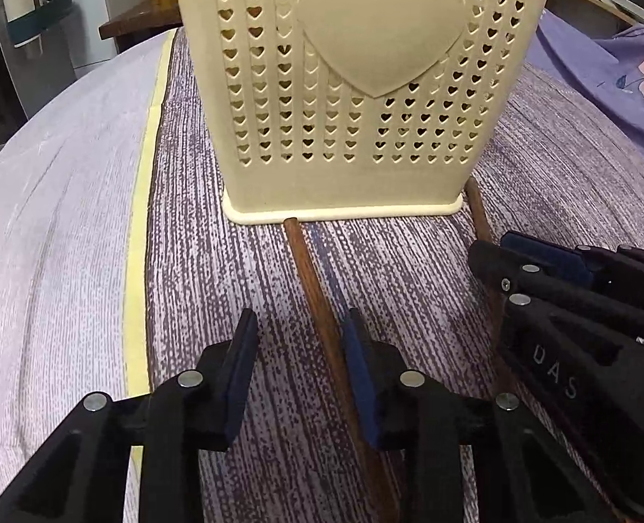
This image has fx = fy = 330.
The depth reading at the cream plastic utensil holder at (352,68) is 10cm.
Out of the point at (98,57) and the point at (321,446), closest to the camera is the point at (321,446).
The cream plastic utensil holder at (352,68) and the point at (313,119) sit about 3cm from each other.
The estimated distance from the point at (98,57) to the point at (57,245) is 82cm.
